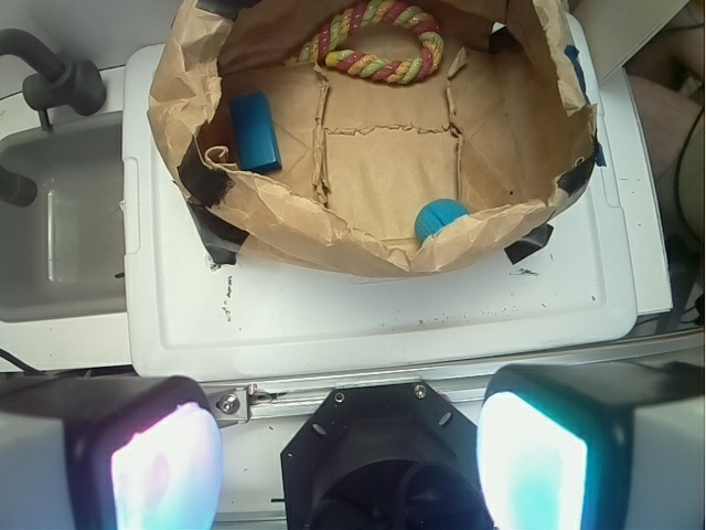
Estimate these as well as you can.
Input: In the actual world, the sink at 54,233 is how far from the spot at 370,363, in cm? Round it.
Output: Roughly 32 cm
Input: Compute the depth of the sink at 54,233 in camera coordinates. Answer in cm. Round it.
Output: Roughly 34 cm
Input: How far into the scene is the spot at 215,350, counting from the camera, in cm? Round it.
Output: Roughly 28 cm
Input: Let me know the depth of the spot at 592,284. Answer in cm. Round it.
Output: Roughly 28 cm
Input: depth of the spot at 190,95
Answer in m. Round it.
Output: Roughly 0.20 m
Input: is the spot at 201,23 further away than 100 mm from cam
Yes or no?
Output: Yes
